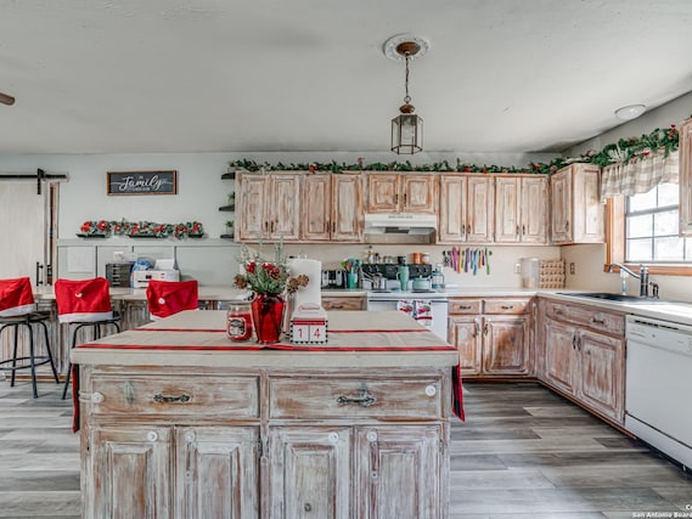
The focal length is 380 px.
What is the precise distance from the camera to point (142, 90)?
2962mm

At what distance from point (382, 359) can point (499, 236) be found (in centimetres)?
340

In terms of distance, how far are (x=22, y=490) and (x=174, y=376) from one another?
1571 millimetres

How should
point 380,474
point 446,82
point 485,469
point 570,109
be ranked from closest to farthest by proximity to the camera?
point 380,474 → point 485,469 → point 446,82 → point 570,109

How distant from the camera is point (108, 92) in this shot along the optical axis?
9.88ft

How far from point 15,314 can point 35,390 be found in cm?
71

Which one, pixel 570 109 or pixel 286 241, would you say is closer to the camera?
pixel 570 109

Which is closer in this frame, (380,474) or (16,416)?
(380,474)

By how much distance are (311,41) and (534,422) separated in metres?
3.18

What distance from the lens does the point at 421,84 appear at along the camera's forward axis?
9.35 feet

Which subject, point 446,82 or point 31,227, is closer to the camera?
point 446,82

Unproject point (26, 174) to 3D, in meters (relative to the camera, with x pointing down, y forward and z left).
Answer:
(-1.06, 4.72, 3.98)

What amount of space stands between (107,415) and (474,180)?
400 centimetres

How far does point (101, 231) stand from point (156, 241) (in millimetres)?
656

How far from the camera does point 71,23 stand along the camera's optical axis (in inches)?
83.5

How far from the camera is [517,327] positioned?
394cm

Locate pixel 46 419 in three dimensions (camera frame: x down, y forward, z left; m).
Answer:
(1.27, 2.99, 2.36)

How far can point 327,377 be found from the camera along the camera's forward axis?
1419 millimetres

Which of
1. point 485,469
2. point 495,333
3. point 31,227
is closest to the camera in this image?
point 485,469

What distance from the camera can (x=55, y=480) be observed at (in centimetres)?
219

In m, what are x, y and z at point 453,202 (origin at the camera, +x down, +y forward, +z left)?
(-0.65, 4.30, -1.22)

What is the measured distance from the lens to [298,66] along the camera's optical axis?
2586 mm

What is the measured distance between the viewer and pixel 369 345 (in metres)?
1.51
